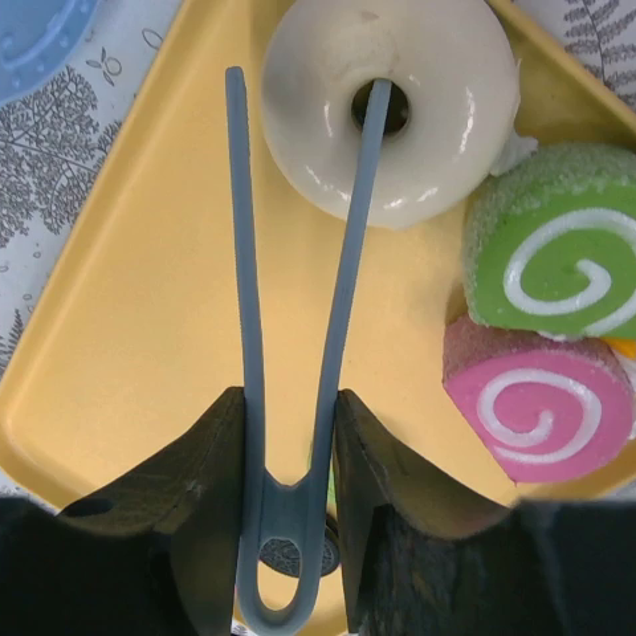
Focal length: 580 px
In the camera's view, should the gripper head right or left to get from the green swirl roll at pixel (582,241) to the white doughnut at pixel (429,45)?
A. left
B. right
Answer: A. left
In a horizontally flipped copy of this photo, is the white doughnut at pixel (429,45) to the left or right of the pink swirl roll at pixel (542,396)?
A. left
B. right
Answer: B. right
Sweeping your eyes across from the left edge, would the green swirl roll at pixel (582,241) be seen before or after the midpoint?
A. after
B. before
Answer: A. after
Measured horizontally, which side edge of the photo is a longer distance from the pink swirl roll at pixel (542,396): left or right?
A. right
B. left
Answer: B. left
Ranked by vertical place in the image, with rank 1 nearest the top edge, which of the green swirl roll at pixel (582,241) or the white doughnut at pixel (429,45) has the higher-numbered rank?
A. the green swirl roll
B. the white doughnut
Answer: A. the green swirl roll
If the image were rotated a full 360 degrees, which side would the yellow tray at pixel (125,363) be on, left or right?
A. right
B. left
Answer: B. left
